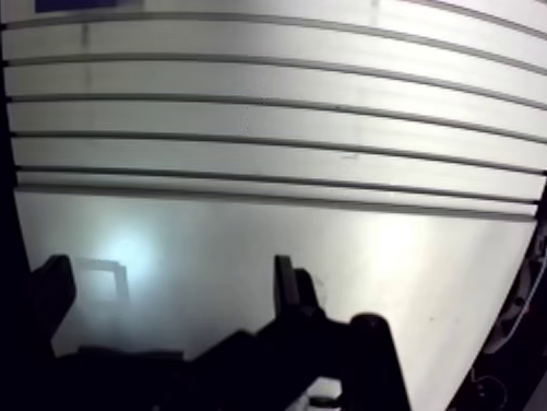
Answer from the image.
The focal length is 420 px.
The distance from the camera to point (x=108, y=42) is 44.7 cm.
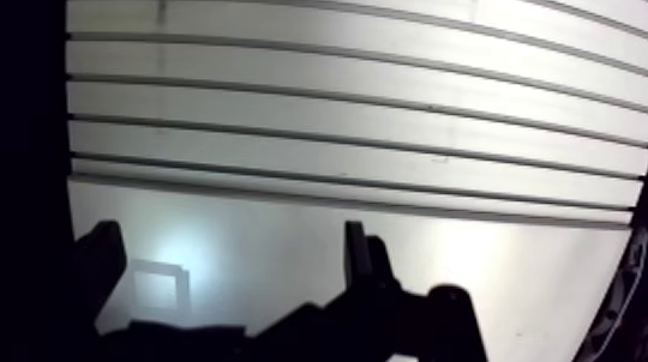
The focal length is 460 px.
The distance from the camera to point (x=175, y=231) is 55.3 cm.
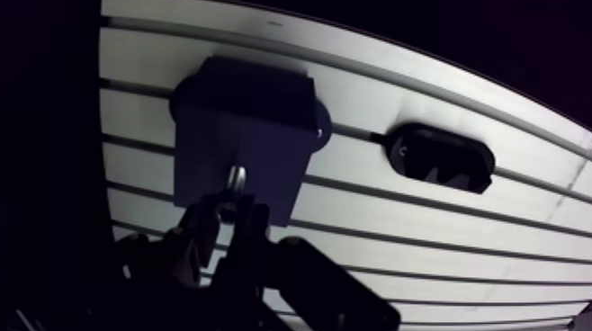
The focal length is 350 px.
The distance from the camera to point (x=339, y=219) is 30.9 cm.
